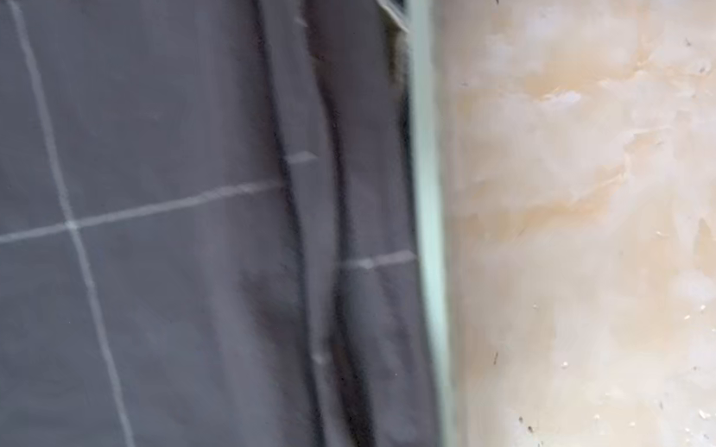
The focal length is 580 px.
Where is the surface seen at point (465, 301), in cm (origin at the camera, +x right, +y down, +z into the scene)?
(4.8, 3.1, 24.7)

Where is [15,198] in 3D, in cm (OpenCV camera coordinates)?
(-8.9, -0.7, 18.5)

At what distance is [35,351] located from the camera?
196mm

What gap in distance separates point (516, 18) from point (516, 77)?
0.89 inches

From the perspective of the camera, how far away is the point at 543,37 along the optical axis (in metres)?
0.228

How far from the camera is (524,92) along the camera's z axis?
0.762 feet

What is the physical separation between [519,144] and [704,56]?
84 millimetres

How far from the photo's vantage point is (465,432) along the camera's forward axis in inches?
9.90

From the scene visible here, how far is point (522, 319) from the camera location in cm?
24.1

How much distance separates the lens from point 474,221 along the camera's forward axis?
0.243 meters

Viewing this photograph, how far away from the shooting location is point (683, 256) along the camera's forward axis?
22.0 cm

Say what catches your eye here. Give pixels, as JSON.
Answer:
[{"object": "pillowcase", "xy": [29, 226]}]

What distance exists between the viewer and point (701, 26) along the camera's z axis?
210 millimetres
